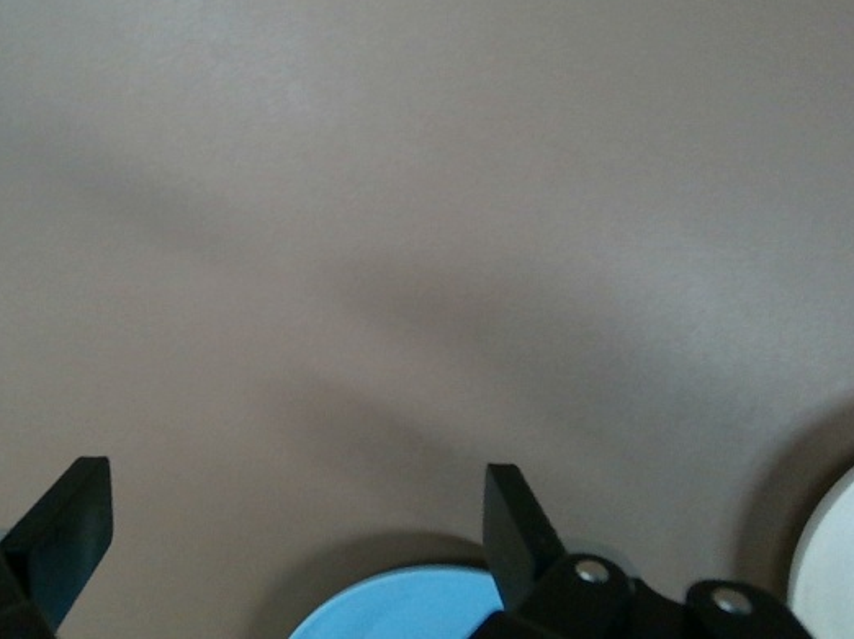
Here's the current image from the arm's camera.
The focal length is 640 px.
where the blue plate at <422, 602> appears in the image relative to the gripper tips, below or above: below
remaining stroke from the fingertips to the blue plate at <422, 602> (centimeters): 16.6
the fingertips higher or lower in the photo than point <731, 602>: higher
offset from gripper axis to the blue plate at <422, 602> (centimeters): right by 5.6 / down by 14.2
